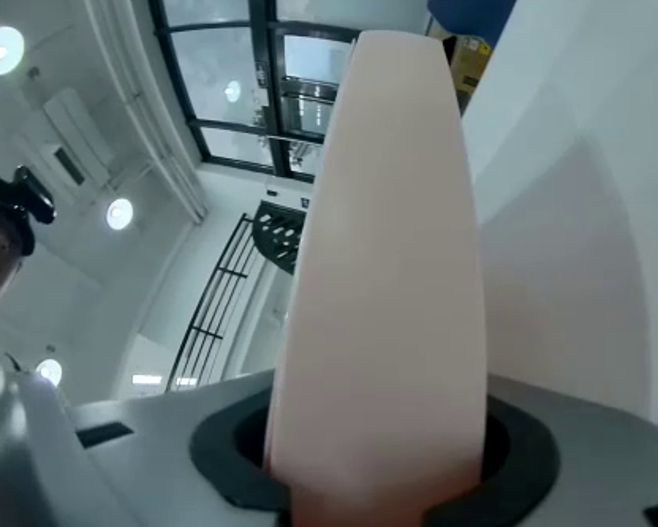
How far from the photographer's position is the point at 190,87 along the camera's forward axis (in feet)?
10.642

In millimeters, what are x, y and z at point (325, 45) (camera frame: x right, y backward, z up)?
(-159, -2218, 2554)

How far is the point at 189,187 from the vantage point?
4.781 m

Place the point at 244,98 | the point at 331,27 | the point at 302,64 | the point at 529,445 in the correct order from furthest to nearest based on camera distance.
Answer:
the point at 244,98 > the point at 302,64 > the point at 331,27 > the point at 529,445

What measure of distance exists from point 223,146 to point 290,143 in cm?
154.9

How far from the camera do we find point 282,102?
10.137ft

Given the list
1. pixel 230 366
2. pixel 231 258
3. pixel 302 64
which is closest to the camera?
pixel 302 64

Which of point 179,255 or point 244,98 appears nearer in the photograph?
point 244,98

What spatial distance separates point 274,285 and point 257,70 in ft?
12.325

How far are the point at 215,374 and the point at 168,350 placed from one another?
4.574ft

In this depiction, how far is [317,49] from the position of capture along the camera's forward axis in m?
2.300

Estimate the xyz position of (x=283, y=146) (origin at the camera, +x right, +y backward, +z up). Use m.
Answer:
(-0.815, -3.836, 1.965)

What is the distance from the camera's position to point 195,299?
4827 mm

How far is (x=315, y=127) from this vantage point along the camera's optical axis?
3356mm

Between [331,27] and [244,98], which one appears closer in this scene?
[331,27]

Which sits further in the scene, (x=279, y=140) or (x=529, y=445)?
(x=279, y=140)

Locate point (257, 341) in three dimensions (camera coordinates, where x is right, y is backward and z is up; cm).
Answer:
(-141.9, -459.9, -149.9)

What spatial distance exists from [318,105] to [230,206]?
10.994 ft

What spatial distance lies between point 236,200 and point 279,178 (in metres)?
1.273

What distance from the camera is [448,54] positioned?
148.8 centimetres

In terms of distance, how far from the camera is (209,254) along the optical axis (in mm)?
5253

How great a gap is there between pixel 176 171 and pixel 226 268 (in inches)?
87.23

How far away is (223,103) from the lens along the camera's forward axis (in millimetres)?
3407
